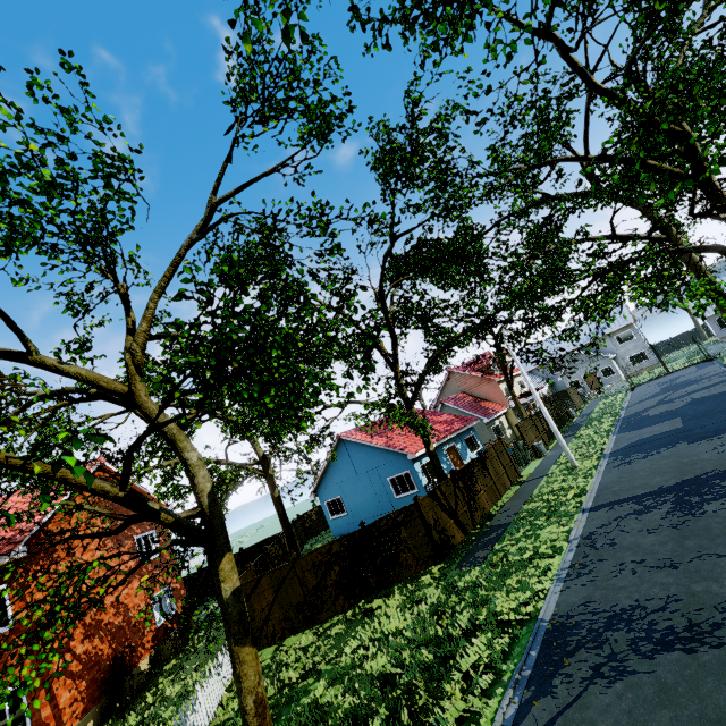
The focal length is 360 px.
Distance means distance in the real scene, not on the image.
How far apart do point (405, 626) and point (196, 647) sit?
11813mm

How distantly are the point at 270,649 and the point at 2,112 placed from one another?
16041 millimetres

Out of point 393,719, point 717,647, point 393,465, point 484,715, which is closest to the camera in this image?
point 717,647

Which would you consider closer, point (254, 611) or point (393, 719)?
point (393, 719)

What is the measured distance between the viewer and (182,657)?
16.1 metres

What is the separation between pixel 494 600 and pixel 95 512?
9.84 metres

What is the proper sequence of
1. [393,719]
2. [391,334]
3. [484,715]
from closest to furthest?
1. [484,715]
2. [393,719]
3. [391,334]

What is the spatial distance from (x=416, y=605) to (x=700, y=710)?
7694 millimetres

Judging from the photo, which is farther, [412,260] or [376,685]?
[412,260]

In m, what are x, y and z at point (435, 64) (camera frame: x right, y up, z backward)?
(1.93, 8.01, -9.73)

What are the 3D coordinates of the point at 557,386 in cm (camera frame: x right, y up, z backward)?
(2779, -332, -5184)

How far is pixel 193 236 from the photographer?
8234 millimetres

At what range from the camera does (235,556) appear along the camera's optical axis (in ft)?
84.8

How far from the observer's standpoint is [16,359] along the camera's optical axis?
7.47 metres

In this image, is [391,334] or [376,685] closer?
[376,685]

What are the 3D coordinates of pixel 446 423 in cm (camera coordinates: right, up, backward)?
(671, -489, -2923)

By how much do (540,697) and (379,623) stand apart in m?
5.55

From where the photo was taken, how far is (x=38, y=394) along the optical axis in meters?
9.59

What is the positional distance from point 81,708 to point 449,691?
13407mm

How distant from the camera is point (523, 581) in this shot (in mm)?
10328

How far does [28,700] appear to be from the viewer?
11.4m

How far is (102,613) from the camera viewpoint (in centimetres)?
1483

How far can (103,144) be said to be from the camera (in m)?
7.13
